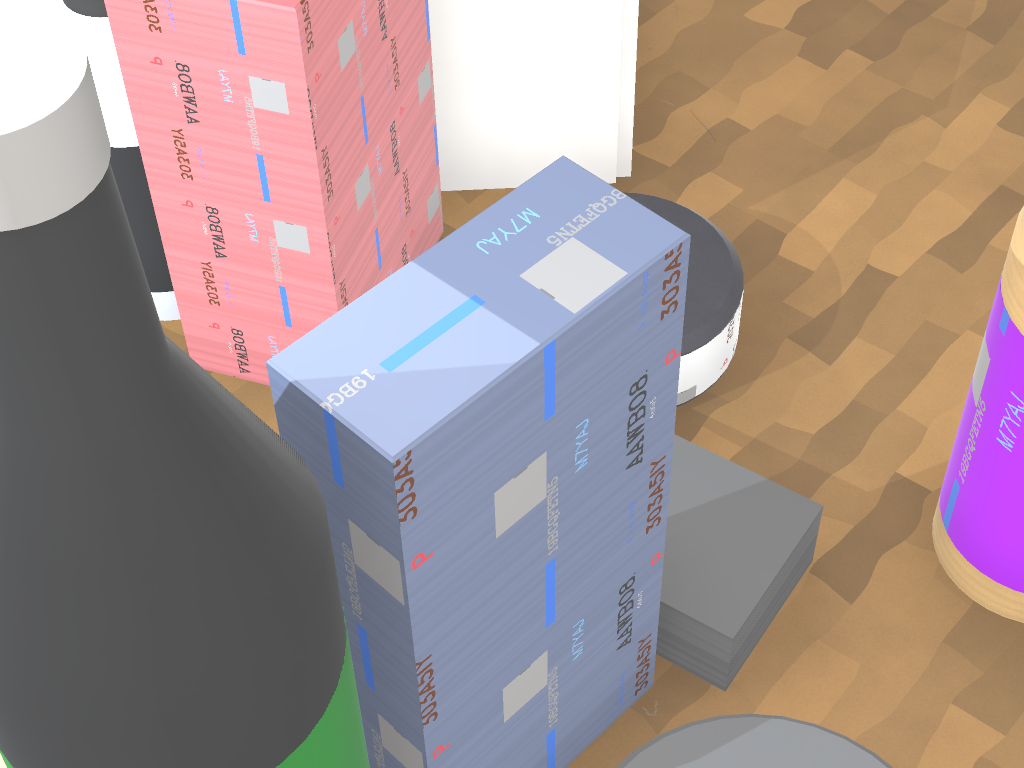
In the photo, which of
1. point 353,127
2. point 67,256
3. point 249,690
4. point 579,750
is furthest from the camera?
point 353,127

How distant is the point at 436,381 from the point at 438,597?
0.06 m

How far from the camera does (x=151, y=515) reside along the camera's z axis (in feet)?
0.94

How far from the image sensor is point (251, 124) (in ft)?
1.66

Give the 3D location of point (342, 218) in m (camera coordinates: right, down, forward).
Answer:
(-0.054, -0.053, 0.541)

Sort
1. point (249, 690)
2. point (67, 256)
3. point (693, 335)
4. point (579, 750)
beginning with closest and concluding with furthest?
1. point (67, 256)
2. point (249, 690)
3. point (579, 750)
4. point (693, 335)

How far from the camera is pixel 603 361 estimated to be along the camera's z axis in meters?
0.38

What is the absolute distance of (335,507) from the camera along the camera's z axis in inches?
14.55

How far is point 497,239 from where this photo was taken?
0.37 m

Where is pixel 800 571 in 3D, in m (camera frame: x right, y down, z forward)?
(0.092, 0.060, 0.537)

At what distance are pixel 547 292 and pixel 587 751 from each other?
0.19 m

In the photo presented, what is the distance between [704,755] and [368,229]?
0.26 metres

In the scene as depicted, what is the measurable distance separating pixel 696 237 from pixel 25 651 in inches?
13.81

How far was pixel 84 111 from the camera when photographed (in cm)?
24.0

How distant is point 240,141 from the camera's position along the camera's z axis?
513mm

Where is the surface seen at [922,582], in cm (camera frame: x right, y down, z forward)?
(13.2, 6.4, 54.1)

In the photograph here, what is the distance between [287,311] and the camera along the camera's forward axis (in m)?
0.57

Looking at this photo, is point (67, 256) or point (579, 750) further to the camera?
point (579, 750)

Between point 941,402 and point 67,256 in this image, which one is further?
point 941,402

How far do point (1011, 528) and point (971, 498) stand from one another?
16 millimetres

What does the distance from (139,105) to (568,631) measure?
0.21m

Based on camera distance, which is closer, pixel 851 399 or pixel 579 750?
pixel 579 750

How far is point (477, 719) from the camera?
1.417ft
